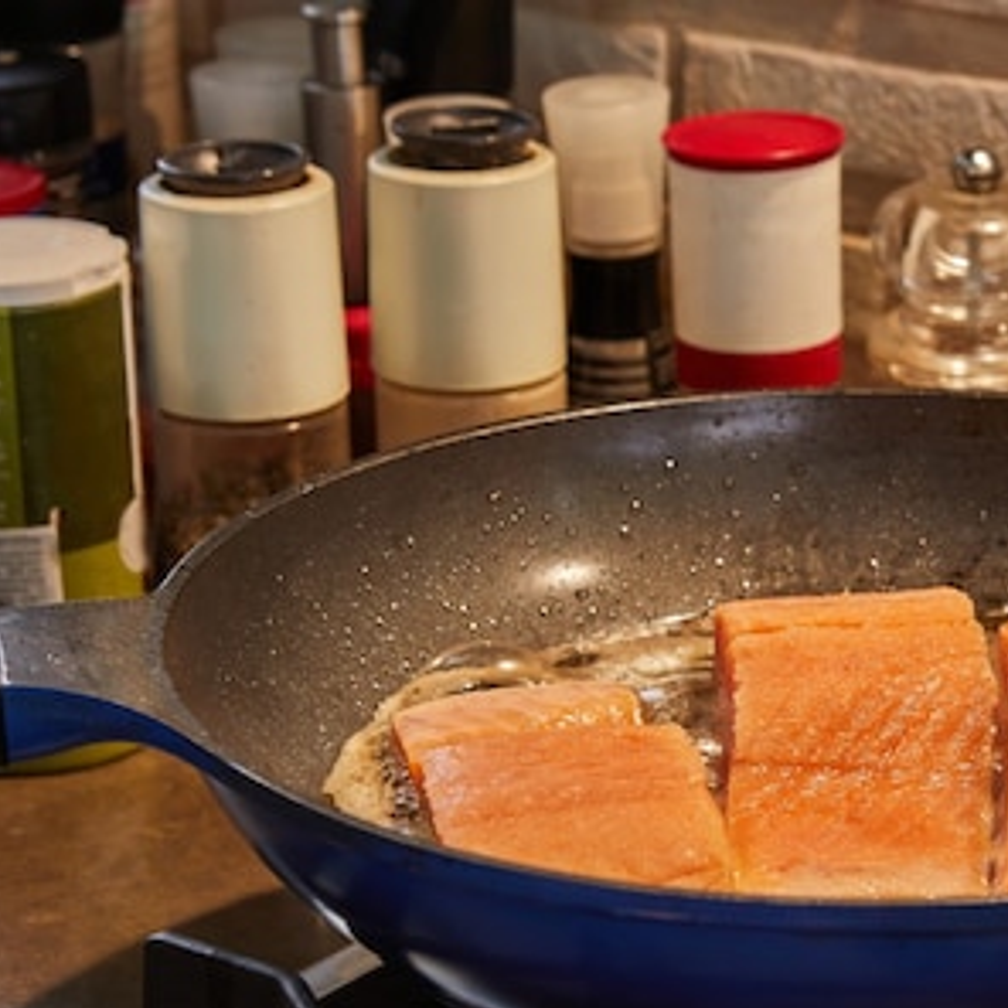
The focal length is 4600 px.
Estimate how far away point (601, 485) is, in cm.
101.7
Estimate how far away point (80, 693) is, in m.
0.859
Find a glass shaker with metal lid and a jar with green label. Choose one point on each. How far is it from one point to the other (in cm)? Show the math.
Glass shaker with metal lid: pixel (972, 277), depth ≈ 113.0 cm
Jar with green label: pixel (15, 413), depth ≈ 105.7 cm
Gap across the image ≈ 22.5 cm
Depth gap = 113.0 - 105.7 = 7.3 cm
Distance = √(gap across the image² + depth gap²) = √(22.5² + 7.3²) = 23.7 cm
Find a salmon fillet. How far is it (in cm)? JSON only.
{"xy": [570, 784], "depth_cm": 89.5}
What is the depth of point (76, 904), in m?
1.012
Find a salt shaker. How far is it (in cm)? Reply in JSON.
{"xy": [240, 335], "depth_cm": 108.1}
